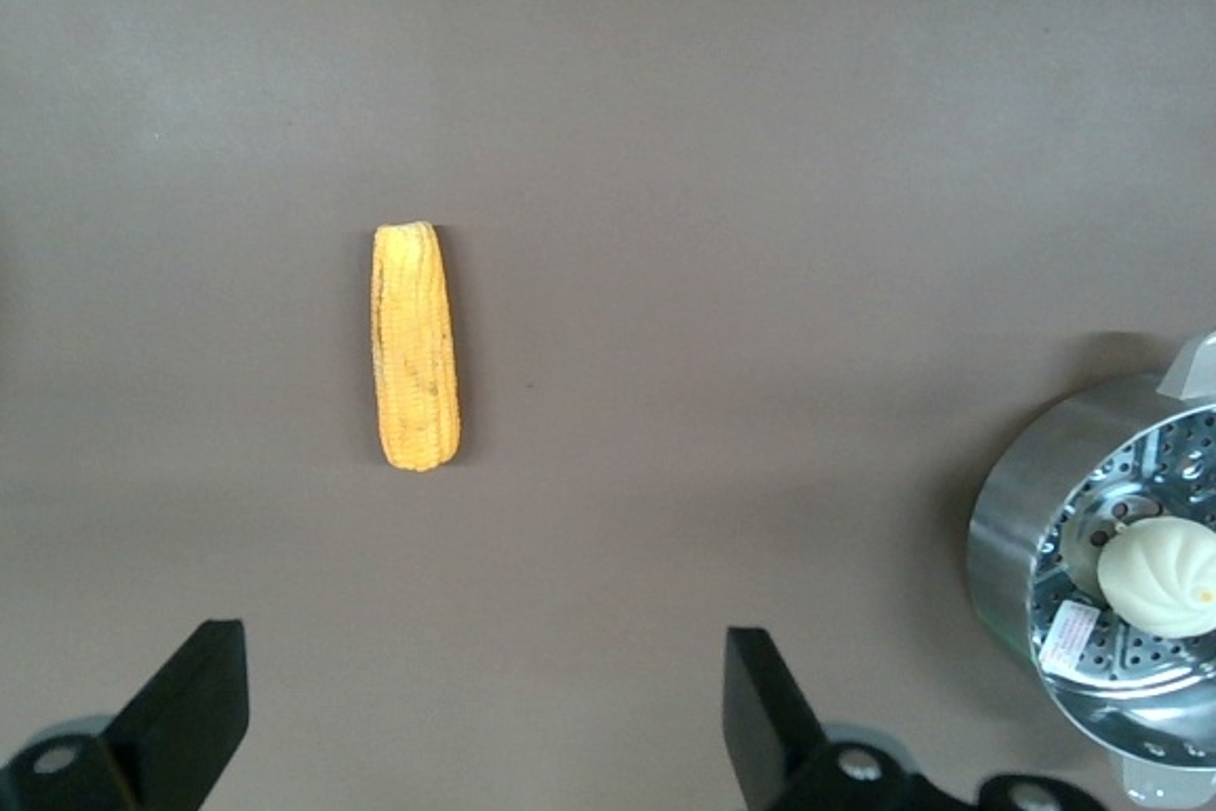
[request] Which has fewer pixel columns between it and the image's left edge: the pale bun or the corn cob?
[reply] the corn cob
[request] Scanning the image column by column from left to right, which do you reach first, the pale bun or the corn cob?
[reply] the corn cob
